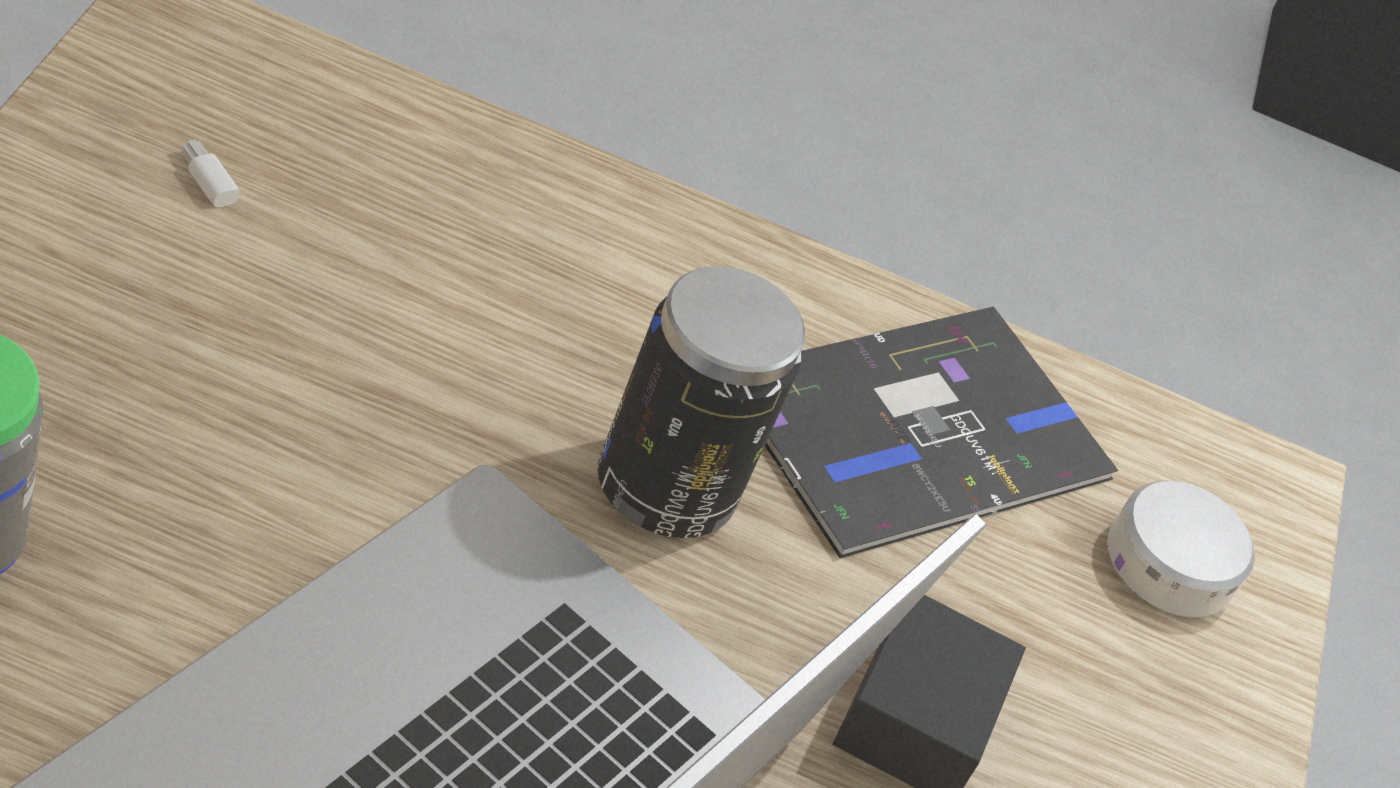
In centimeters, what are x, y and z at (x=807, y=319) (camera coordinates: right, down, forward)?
(6.9, -4.8, 152.2)

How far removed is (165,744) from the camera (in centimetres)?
116.8

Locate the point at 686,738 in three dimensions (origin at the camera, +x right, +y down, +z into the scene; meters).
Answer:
(-0.007, 0.182, 1.257)

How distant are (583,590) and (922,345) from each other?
1.080 ft

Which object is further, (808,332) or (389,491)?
(808,332)

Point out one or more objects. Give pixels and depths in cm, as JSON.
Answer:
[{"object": "can", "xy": [1180, 548], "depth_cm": 142.5}, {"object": "plug", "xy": [210, 174], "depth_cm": 144.0}]

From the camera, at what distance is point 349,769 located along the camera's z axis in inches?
46.71

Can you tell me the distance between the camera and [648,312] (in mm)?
1486

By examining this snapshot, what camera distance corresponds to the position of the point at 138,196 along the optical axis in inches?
56.29

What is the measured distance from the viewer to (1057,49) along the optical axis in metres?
2.877

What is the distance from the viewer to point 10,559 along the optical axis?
1.214 metres

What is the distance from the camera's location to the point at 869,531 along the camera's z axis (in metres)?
1.400

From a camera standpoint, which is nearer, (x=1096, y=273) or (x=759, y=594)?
(x=759, y=594)

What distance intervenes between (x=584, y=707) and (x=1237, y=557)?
1.412 feet

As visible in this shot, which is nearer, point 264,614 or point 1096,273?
point 264,614

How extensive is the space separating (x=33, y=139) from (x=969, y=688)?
25.52 inches

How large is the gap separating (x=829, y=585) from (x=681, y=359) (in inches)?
7.22

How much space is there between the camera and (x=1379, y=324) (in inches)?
105.88
